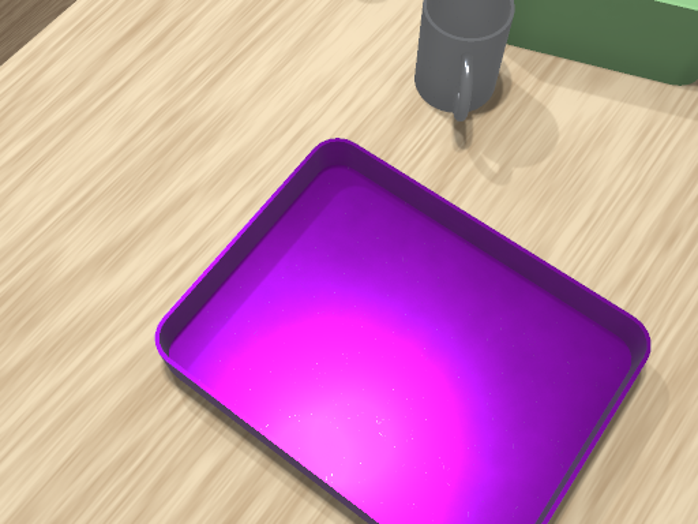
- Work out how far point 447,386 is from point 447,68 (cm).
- 27 centimeters
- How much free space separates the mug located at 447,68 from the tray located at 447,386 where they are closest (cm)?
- 7 centimeters
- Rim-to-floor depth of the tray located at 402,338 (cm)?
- 4 centimeters
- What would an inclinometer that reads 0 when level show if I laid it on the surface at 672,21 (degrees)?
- 90 degrees
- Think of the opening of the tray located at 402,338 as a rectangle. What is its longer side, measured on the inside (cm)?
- 30 centimeters
